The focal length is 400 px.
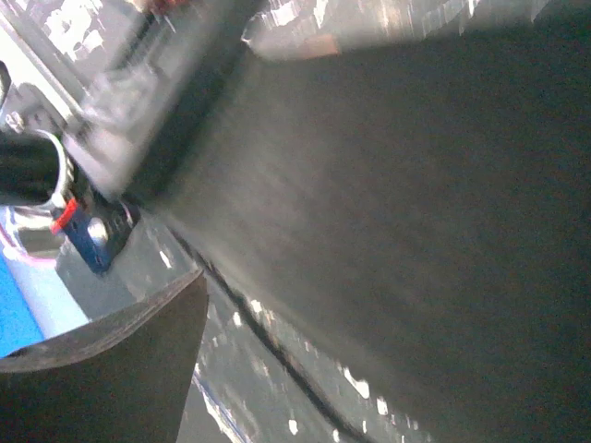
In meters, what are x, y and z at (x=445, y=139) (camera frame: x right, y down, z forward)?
(0.076, -0.041, 0.199)

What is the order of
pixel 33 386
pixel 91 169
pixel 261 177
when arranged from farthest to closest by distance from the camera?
pixel 91 169
pixel 261 177
pixel 33 386

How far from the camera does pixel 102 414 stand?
83 millimetres

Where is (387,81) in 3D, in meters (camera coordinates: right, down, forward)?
(0.049, -0.075, 0.212)

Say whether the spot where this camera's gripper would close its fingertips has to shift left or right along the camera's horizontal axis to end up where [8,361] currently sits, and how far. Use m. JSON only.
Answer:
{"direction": "left", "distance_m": 0.048}

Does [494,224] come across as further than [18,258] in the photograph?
No

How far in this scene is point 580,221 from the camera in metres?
0.17

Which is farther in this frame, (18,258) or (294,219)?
(18,258)

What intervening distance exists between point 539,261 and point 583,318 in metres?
0.03

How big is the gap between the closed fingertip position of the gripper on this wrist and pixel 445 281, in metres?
0.09

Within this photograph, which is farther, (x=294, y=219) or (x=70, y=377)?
(x=294, y=219)

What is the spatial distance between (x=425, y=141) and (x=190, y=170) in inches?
6.42

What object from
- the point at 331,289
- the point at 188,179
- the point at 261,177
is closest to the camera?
the point at 331,289

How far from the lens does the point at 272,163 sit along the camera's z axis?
25.1 centimetres

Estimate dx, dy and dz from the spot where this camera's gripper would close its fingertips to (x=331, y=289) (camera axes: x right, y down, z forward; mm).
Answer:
(17, 19, 86)

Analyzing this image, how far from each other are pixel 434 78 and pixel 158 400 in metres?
0.19

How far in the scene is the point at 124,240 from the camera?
326 millimetres

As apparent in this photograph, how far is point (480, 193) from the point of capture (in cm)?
19.2

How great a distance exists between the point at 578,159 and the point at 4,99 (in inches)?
19.03

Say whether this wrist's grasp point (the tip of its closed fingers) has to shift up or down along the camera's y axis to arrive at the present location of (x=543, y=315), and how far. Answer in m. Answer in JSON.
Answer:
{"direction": "down", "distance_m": 0.023}

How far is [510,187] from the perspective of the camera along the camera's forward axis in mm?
185

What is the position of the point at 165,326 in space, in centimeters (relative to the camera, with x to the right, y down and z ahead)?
(-3.7, 3.0, 11.6)

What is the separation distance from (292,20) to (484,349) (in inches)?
8.51

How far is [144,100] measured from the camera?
0.988 feet

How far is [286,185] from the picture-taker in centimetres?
24.7

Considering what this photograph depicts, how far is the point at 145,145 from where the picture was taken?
0.975 feet

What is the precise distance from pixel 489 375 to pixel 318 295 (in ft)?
0.51
